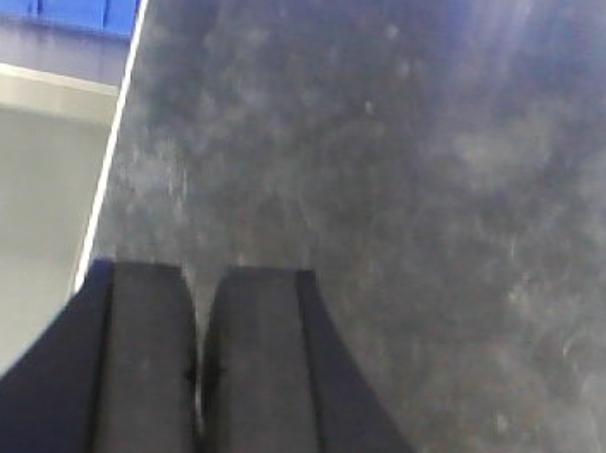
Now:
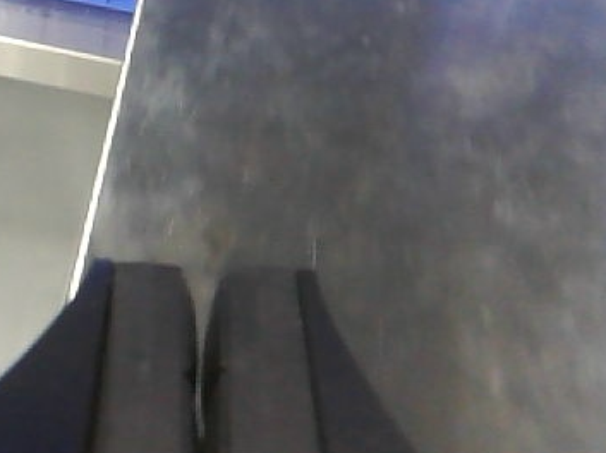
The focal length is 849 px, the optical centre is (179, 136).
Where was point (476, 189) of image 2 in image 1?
[487, 273]
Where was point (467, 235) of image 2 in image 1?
[479, 326]
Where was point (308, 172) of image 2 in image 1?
[308, 256]
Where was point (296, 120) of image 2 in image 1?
[295, 198]
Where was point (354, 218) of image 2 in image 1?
[357, 308]
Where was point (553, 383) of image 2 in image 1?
out of view
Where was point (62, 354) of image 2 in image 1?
on the gripper
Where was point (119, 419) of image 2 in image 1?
on the gripper
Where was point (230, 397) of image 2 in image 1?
on the gripper
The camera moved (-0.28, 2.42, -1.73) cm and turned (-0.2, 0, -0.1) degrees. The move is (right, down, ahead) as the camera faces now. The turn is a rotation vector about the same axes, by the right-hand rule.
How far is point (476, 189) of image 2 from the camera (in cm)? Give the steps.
In image 1: (487, 273)
Lens distortion: small
With the camera's turn undone = (487, 273) rotated by (0.2, 0, 0.1) degrees = (487, 270)
Parallax in y = 270 - 189 = 81 px
Pixels from centre = 270 - 136 = 134 px
Depth = (focal length * move down - pixels from centre * move ahead) / parallax = (849 * 2.42 - 134 * (-1.73)) / 81 = (2054.58 - (-231.82)) / 81 = 2286.4 / 81 = 28.2 cm
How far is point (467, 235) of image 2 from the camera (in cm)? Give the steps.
In image 1: (479, 326)
Lens distortion: small
With the camera's turn undone = (479, 326) rotated by (0.2, 0, 0.1) degrees = (478, 323)
Parallax in y = 323 - 235 = 88 px
Pixels from centre = 323 - 136 = 187 px
Depth = (focal length * move down - pixels from centre * move ahead) / parallax = (849 * 2.42 - 187 * (-1.73)) / 88 = (2054.58 - (-323.51)) / 88 = 2378.09 / 88 = 27.0 cm
